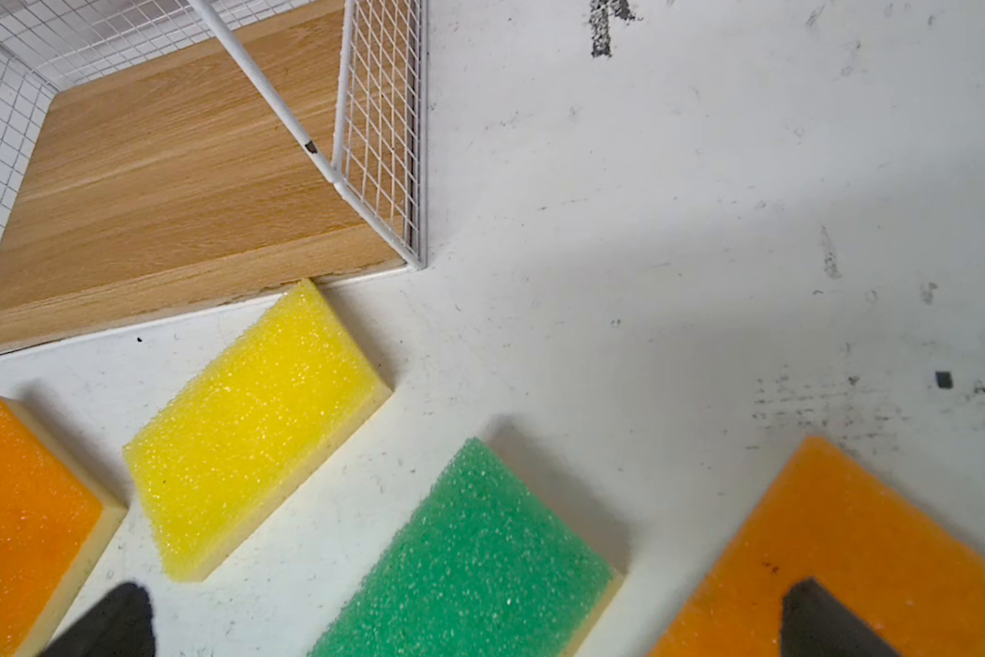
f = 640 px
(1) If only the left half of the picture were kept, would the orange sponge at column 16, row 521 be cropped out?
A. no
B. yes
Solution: A.
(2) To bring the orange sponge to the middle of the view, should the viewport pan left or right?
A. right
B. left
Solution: B.
